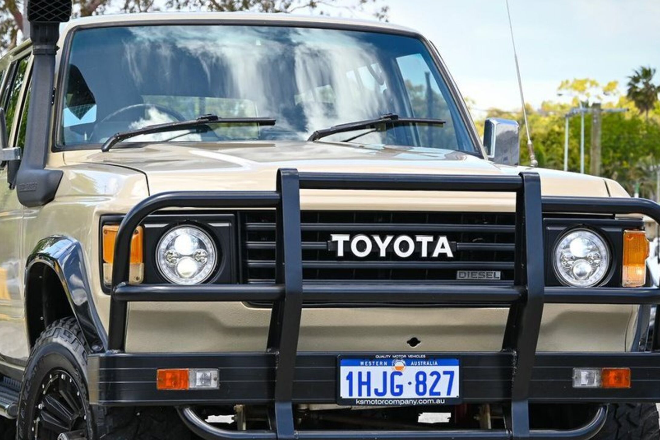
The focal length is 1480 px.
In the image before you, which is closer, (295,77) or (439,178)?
(439,178)

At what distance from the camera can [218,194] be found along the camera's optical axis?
485cm

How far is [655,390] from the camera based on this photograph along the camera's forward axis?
5307mm

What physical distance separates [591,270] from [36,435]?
2159mm

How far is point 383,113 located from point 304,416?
1765 millimetres

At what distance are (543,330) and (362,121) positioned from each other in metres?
1.54

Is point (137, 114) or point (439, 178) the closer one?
point (439, 178)

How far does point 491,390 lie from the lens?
5.11m

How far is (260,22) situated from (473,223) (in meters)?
1.97

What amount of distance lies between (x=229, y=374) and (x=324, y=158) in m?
1.04

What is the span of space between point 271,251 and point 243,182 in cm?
26

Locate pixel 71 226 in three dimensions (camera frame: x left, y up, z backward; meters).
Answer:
(0.95, -0.02, -5.43)

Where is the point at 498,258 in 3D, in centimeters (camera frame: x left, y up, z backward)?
(-59, -13, -520)

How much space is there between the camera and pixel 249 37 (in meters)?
6.66

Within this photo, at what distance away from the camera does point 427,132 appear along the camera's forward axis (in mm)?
6537

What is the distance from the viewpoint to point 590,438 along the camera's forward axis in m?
5.35

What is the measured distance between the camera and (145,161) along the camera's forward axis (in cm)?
557

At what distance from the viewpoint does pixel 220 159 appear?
5.45 metres

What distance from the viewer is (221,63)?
6482mm

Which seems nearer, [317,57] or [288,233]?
[288,233]

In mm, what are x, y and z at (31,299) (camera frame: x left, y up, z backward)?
(1241, -331, -6109)
